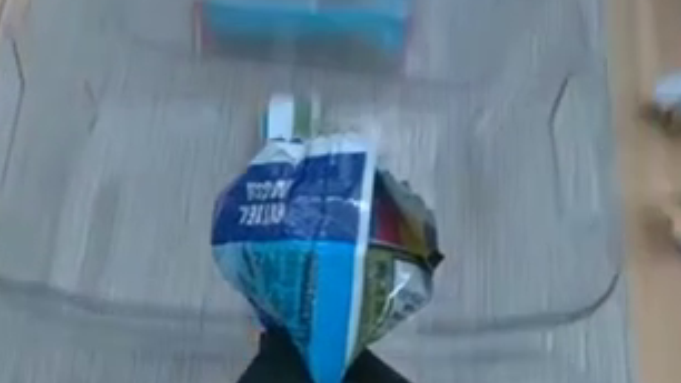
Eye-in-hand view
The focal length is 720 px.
The blue-and-silver bar at (317, 250) lies at roughly 9.2 centimeters from the camera.
The image puts the surface at (161, 317) at a depth of 32.3 centimeters.
The distance from the camera to the surface at (268, 125) is 39.5 centimeters.
